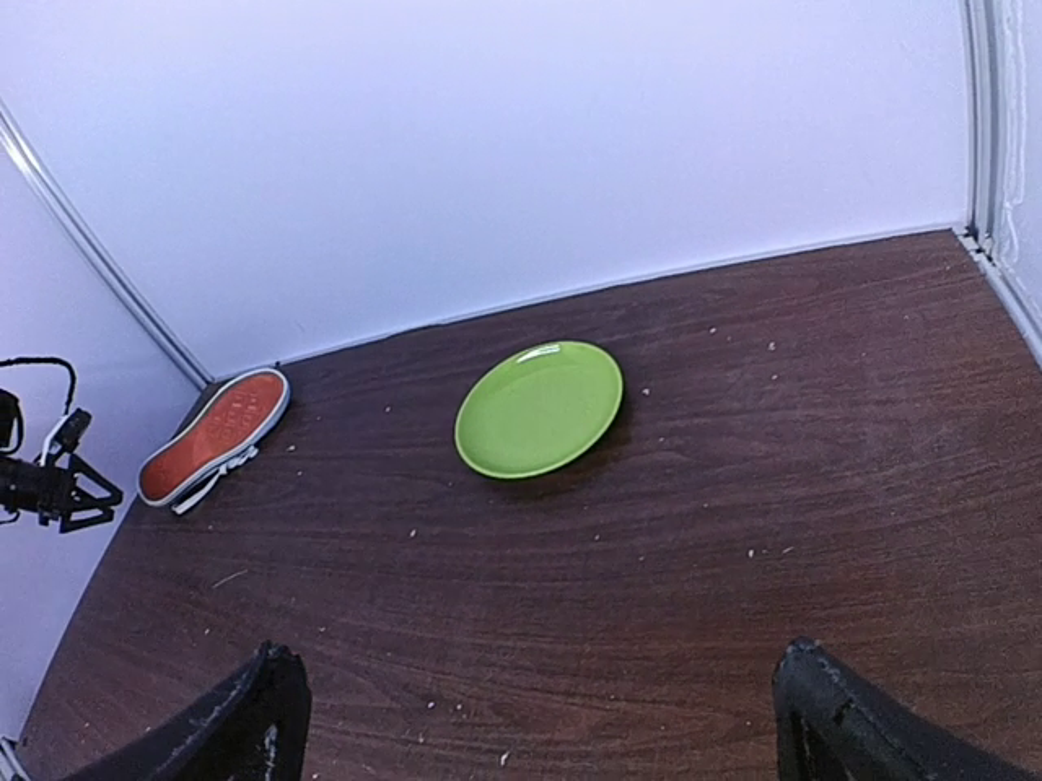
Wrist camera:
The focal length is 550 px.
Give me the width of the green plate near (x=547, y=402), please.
~15.2 cm.

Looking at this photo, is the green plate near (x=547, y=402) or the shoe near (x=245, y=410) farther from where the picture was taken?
The shoe.

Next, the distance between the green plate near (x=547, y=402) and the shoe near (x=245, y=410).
~41.0 cm.

